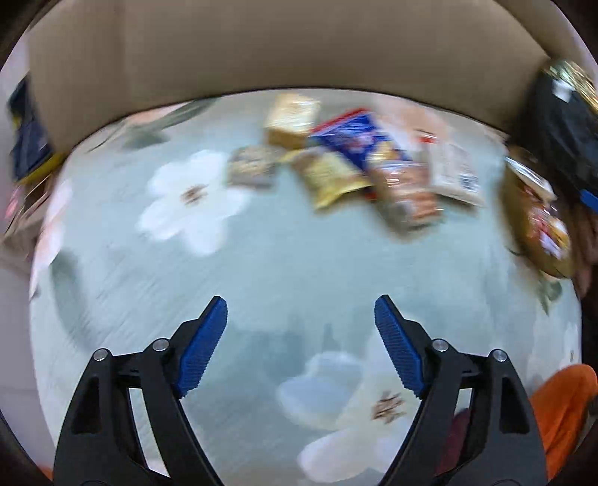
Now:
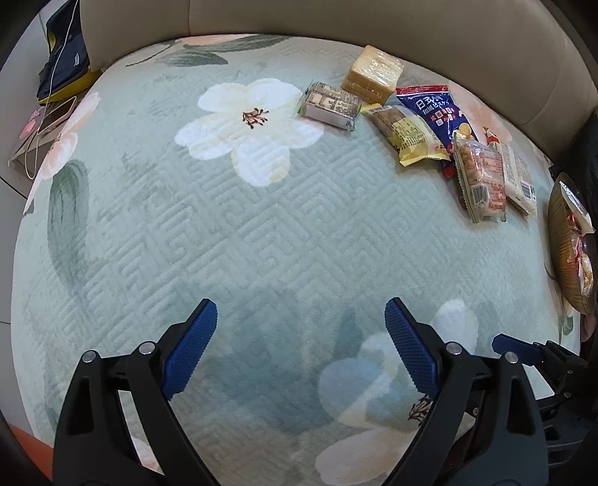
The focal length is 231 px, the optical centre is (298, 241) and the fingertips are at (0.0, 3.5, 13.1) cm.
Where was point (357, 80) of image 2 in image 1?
[275, 134]
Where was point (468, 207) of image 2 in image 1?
[395, 223]
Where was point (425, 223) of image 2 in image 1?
[352, 251]
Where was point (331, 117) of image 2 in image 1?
[254, 180]
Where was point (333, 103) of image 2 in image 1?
[255, 165]
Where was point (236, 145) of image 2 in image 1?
[184, 223]
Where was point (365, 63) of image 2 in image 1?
[280, 115]
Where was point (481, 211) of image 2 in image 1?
[410, 224]
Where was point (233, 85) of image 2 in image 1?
[175, 164]
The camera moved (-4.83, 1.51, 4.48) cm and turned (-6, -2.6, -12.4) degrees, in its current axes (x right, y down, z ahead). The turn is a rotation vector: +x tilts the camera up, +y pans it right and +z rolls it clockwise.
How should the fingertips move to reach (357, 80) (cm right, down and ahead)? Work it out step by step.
Match in image 1: (275, 134)
Lens distortion: too large to triangulate
Depth by eye ≈ 20.0 cm
Right of the camera ≈ 6.4 cm
Down from the camera ≈ -17.4 cm
From the fingertips = (right, down, depth) − fingertips = (6.4, -17.4, 20.0) − (0.0, 3.5, 13.1) = (6.4, -20.9, 6.9) cm
Between the fingers? no
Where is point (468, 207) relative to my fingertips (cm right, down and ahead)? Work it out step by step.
Match in image 1: (395, 223)
Lens distortion: too large to triangulate
Depth by eye ≈ 18.4 cm
Right of the camera ≈ 17.1 cm
Down from the camera ≈ -3.4 cm
From the fingertips = (right, down, depth) − fingertips = (17.1, -3.4, 18.4) − (0.0, 3.5, 13.1) = (17.1, -6.9, 5.3) cm
Between the fingers? no
